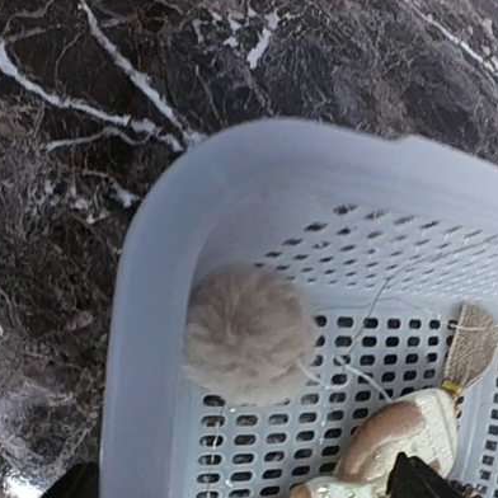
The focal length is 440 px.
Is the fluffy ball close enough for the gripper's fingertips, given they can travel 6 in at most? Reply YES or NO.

YES

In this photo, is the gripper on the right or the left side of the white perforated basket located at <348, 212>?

left

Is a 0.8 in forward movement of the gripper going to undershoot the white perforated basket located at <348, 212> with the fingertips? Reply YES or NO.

YES

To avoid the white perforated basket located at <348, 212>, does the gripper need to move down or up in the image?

down

